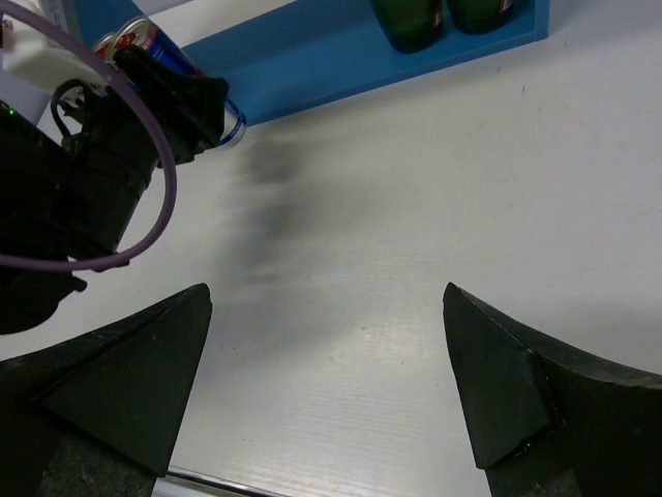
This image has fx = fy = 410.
(1) fingertips to the can at (141, 33) under 62 cm? Reply YES or NO.
Solution: YES
(2) Euclidean distance, fingertips → the bottle at (412, 23) (centimetres)?
Solution: about 36.3 cm
